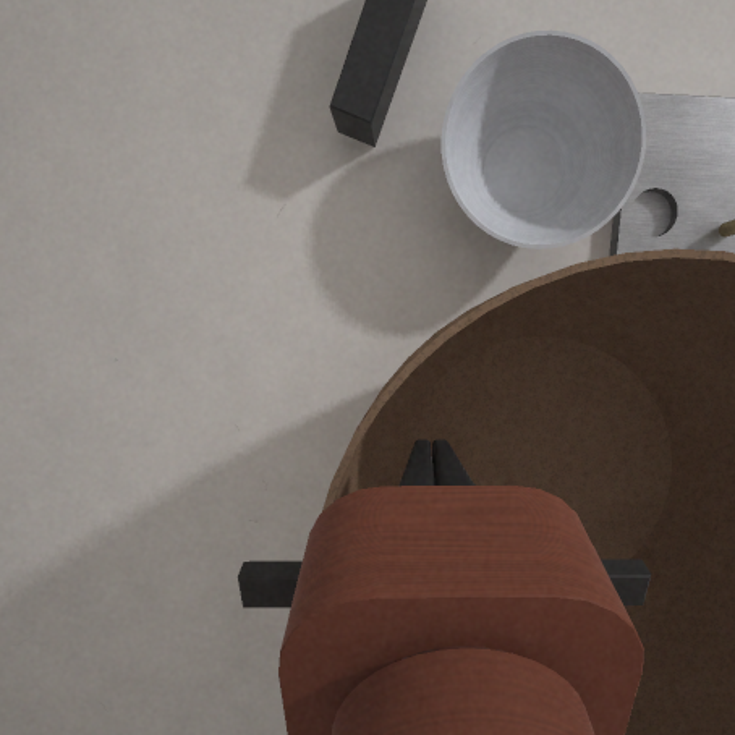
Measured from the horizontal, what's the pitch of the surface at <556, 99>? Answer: 55 degrees.
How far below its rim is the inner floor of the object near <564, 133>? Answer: 4 centimetres.
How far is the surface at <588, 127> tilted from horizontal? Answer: 56 degrees.
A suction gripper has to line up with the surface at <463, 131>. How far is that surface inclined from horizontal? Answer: 59 degrees.
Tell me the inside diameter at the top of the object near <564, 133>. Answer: 8 centimetres.
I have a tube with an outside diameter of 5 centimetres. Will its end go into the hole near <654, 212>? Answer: Nope.
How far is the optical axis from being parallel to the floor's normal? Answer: 6 degrees.
